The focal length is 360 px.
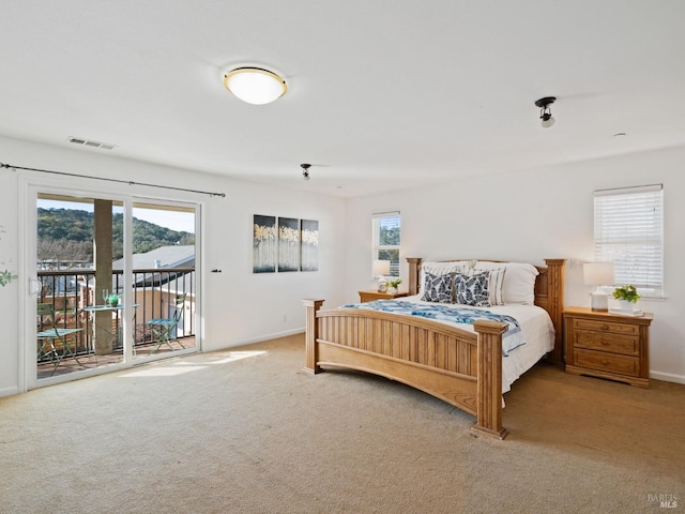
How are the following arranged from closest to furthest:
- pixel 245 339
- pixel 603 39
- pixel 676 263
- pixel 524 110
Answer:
pixel 603 39
pixel 524 110
pixel 676 263
pixel 245 339

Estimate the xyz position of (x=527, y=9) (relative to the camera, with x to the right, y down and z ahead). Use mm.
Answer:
(790, -1061, 1541)

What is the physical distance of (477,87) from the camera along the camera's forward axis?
89.0 inches

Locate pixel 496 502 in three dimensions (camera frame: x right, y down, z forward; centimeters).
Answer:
(77, 123, 181)

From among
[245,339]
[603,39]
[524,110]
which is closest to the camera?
[603,39]

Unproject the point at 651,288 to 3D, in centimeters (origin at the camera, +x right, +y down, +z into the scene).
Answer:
(312, 32, 364)

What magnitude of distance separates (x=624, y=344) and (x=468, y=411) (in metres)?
1.93

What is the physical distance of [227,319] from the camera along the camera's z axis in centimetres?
480

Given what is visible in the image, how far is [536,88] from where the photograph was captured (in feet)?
7.42

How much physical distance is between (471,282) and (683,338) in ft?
6.49

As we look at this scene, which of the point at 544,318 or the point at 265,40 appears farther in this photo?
the point at 544,318

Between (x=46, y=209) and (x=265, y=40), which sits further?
(x=46, y=209)

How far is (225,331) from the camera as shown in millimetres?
4777

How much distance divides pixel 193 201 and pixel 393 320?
2.93 metres

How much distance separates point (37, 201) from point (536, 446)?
15.2ft

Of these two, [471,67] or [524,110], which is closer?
[471,67]

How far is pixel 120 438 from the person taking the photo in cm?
245

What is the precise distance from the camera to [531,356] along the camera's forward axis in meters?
3.34

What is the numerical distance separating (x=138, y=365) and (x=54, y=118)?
8.58 ft

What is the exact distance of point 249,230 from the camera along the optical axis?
5.05 m

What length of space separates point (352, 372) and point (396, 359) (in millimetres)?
809

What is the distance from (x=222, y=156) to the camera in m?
3.82

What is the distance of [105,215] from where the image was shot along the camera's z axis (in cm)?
387
